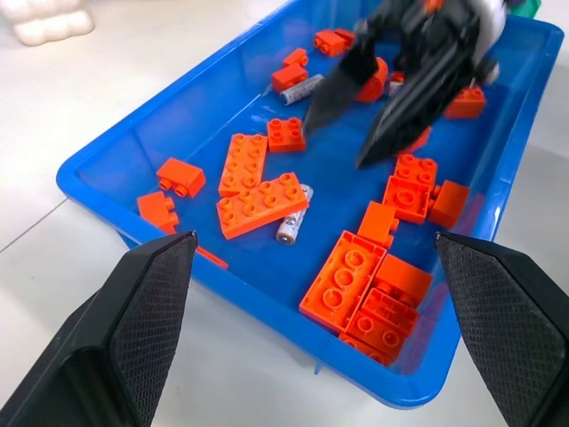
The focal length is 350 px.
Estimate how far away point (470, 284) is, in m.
0.083
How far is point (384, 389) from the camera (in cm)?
13.1
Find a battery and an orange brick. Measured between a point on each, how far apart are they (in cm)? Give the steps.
Battery: pixel (287, 233), depth ≈ 22.6 cm
Orange brick: pixel (279, 197), depth ≈ 23.4 cm
Offset across the image ≈ 2.4 cm
Depth offset = 23.4 - 22.6 = 0.8 cm
Total distance = √(offset across the image² + depth offset²) = √(2.4² + 0.8²) = 2.5 cm
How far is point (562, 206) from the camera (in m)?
0.250
